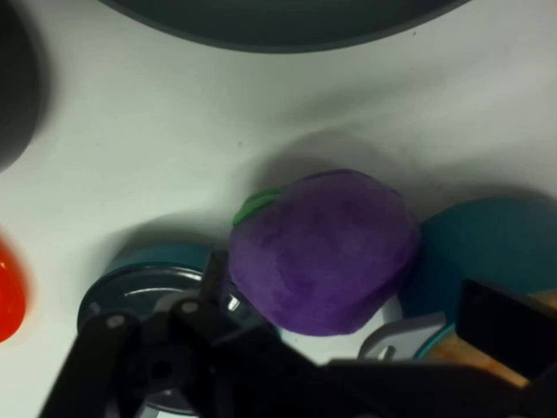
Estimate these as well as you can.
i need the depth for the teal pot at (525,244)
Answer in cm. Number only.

17.0

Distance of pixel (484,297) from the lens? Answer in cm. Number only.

14.3

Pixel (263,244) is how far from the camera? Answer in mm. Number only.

169

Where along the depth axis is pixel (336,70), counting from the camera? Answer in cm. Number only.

18.6

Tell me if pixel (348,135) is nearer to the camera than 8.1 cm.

No.

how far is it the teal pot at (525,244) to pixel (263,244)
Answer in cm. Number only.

10.2

